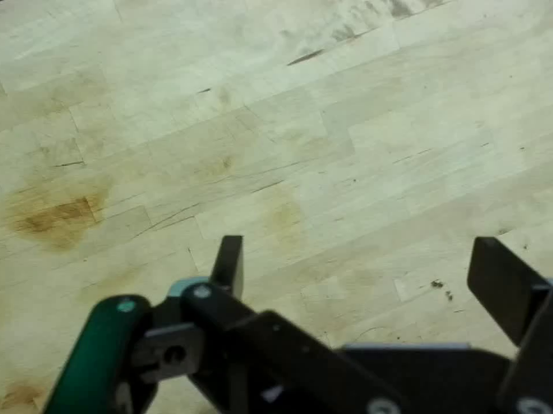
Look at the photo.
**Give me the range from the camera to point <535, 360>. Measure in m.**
0.081 m.

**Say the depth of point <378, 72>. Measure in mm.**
361 mm.

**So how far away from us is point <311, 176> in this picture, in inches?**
14.3 in.

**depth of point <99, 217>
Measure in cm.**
34.6 cm.

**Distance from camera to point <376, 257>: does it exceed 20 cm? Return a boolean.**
True

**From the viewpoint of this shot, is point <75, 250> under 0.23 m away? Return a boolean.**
False

